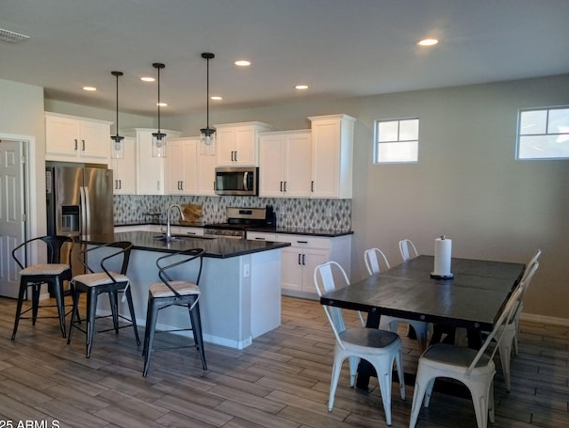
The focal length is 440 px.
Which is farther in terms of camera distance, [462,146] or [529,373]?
[462,146]

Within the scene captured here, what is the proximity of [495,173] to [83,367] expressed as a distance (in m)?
4.64

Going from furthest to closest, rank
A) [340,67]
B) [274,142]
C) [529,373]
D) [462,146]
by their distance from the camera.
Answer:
[274,142], [462,146], [340,67], [529,373]

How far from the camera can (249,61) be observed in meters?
4.25

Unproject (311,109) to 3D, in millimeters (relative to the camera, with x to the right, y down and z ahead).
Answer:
(381, -1482, 6237)

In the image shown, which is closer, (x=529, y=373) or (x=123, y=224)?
(x=529, y=373)

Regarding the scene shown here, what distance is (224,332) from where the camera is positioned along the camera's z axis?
396 centimetres

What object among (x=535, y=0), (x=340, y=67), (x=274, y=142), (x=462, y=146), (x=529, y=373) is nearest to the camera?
(x=535, y=0)

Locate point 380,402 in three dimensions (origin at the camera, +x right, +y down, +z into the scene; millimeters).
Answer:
(644, 1269, 2940)

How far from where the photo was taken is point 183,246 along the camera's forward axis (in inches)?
158

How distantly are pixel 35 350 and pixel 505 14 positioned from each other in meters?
4.57

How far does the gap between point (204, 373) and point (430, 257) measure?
2576mm

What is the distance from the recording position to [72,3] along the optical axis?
9.76 feet

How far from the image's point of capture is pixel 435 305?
8.54 ft

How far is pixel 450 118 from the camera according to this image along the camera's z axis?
17.3 feet

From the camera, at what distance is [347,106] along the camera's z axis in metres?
5.99

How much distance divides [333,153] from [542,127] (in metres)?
2.39

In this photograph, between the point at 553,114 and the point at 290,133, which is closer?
the point at 553,114

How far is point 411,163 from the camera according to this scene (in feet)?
18.3

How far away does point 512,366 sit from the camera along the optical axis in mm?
3591

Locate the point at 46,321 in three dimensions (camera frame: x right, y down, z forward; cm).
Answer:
(-251, 113, 461)

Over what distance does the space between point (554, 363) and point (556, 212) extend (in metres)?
1.81

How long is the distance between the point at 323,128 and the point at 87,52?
2927 millimetres
